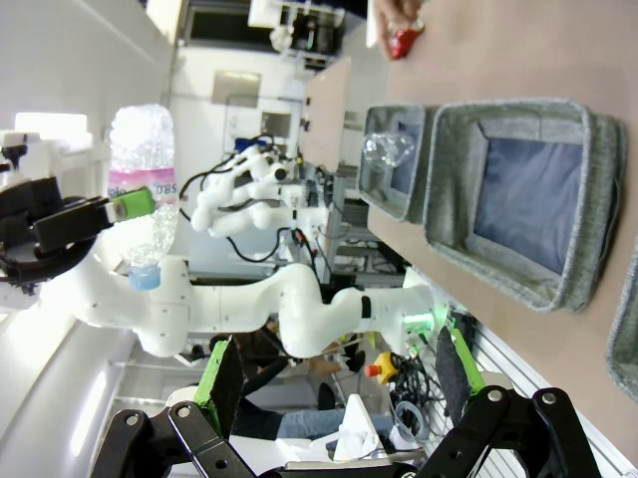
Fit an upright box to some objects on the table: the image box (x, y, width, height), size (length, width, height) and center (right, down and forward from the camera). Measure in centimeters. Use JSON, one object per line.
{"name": "gray fabric basket", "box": [424, 99, 202, 213], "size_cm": [29.1, 22.4, 8.1], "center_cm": [24.7, -6.0, 41.5]}

